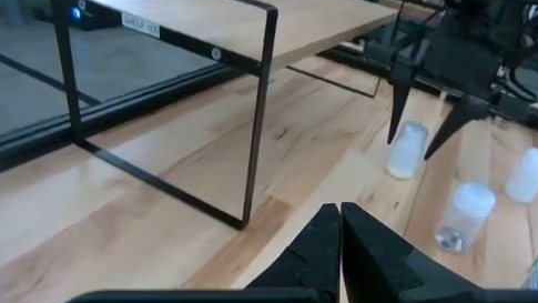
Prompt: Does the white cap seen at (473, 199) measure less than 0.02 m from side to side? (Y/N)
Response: N

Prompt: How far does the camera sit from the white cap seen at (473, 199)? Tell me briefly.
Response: The white cap seen at (473, 199) has a depth from the camera of 311 mm.

